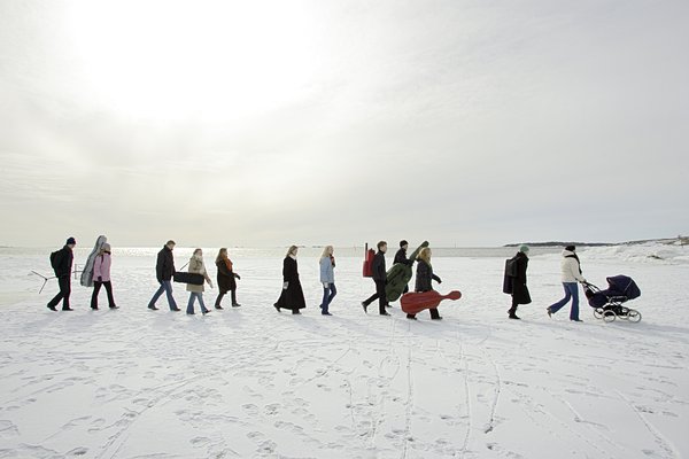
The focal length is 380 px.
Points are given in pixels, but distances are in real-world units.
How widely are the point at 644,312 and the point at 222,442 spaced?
11504 mm

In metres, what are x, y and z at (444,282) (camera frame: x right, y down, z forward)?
(5.23, 2.78, 19.81)

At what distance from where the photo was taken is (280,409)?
4.21 m

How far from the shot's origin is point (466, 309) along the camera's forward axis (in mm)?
11352

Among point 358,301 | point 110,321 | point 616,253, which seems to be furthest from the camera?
point 616,253

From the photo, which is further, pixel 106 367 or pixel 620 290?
pixel 620 290

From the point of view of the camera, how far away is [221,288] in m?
11.5

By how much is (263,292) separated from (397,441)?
42.6 ft

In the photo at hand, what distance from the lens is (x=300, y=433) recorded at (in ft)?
12.0

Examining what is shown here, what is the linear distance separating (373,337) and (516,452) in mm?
4346

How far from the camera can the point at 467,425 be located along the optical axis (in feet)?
12.6

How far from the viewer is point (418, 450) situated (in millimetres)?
3350

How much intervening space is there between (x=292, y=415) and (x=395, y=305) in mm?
8171

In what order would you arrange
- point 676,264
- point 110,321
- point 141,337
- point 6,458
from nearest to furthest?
1. point 6,458
2. point 141,337
3. point 110,321
4. point 676,264

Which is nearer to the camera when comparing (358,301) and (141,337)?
(141,337)

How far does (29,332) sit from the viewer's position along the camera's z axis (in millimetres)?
7793

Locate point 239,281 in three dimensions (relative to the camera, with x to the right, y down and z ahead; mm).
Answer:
(-5687, 2828, 20609)

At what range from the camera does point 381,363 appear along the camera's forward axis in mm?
5867

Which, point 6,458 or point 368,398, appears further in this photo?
point 368,398

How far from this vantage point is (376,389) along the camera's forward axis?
4773 millimetres

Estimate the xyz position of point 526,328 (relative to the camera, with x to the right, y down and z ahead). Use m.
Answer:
(4.05, 2.21, 8.48)

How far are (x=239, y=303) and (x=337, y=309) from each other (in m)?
3.37

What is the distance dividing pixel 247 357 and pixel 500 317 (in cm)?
685
